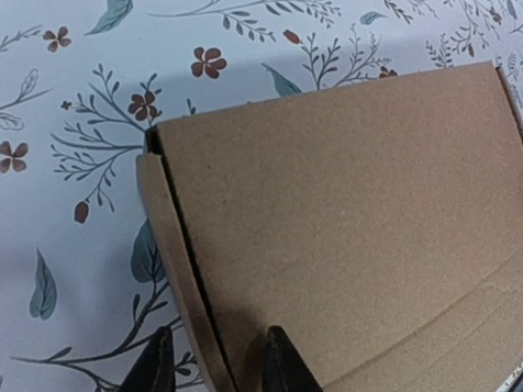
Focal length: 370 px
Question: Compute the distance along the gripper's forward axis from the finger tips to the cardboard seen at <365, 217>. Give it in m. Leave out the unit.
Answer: 0.029

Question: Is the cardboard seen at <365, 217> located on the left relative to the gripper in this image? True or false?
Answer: false

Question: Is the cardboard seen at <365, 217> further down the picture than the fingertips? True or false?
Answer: false

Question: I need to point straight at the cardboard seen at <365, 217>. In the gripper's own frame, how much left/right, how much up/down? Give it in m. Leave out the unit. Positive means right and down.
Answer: 0.045, -0.022

